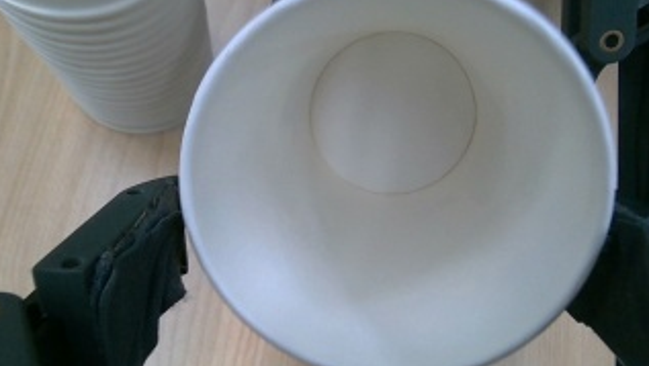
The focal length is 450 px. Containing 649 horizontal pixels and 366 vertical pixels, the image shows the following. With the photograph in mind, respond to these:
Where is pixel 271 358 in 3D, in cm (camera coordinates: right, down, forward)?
(-2.5, 8.1, 20.3)

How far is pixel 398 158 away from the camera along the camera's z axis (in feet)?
0.448

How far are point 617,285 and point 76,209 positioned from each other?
214 mm

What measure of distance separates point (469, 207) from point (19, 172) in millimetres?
208

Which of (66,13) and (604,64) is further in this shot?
(66,13)

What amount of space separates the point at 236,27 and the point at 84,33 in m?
0.115

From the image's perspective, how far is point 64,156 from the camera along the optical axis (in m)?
0.215

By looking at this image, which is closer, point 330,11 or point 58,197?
point 330,11

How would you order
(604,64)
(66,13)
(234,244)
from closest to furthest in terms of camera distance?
(234,244) → (604,64) → (66,13)

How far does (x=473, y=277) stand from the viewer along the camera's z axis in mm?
94

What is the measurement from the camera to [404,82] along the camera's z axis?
0.123 meters

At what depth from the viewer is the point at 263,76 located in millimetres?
86

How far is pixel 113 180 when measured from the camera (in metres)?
0.215

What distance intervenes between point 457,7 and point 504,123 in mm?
37

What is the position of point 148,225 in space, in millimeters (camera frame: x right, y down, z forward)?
(-31, 8, 79)

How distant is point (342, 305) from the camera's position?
0.309 ft

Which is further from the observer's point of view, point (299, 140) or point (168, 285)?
point (299, 140)

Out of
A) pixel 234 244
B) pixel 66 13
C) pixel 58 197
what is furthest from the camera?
pixel 58 197

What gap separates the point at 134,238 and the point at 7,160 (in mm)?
184

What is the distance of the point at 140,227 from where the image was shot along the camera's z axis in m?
0.077

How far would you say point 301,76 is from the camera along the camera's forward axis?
0.107m

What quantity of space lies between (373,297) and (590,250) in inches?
1.68

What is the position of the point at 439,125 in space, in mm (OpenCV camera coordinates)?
(33, -16, 128)
